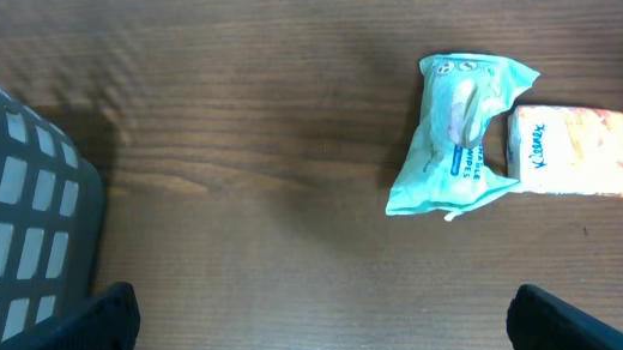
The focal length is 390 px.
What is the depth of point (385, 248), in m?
0.26
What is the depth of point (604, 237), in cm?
25.0
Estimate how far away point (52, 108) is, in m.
0.31
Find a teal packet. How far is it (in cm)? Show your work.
Pixel: (476, 83)
Endpoints: (447, 220), (478, 55)
Span in the image = sqrt((478 - 447)**2 + (220 - 55)**2) = 168 px
Physical span ~ 11.0 cm
Depth = focal length * physical span / span in the image = 390 * 11.0 / 168 = 25.5 cm
